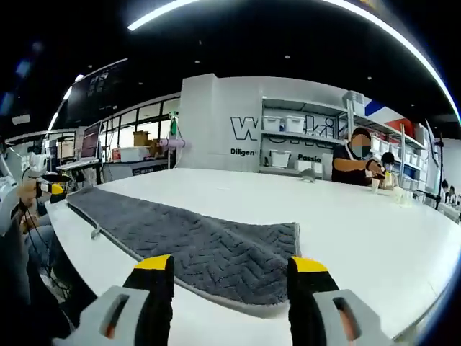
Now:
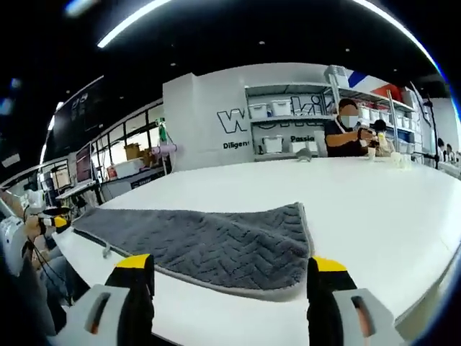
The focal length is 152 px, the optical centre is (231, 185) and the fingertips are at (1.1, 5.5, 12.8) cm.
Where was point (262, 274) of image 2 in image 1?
[247, 288]
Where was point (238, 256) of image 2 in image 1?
[227, 265]
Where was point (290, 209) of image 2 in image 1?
[286, 228]
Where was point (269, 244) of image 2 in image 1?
[258, 259]
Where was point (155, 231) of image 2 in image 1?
[149, 223]
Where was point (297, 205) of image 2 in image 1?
[293, 225]
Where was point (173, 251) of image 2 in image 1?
[163, 248]
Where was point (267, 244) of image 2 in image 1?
[257, 258]
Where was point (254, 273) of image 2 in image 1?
[239, 285]
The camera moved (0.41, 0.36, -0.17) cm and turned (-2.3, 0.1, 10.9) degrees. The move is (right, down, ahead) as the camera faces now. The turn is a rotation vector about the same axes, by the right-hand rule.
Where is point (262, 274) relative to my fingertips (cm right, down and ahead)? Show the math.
Match in image 1: (247, 288)
Lens distortion: too large to triangulate
Depth by eye ~ 15.1 cm
Right of the camera ~ 3.5 cm
Down from the camera ~ 10.3 cm
Offset = (right, down, depth) - fingertips = (3.5, 10.3, 15.1) - (1.1, 5.5, 12.8) = (2.4, 4.8, 2.3) cm
Would the fingertips close on that exact spot? no
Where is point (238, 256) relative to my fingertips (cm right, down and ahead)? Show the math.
Match in image 1: (227, 265)
Lens distortion: small
With the camera's turn undone = (227, 265) rotated by (2.3, -0.1, -10.9) degrees = (241, 257)
Disparity in x = 241 - 238 = 3 px, too small to triangulate
Depth by eye ~ 18.6 cm
Right of the camera ~ 0.9 cm
Down from the camera ~ 9.3 cm
Offset = (right, down, depth) - fingertips = (0.9, 9.3, 18.6) - (1.1, 5.5, 12.8) = (-0.2, 3.8, 5.8) cm
Would the fingertips close on that exact spot? no
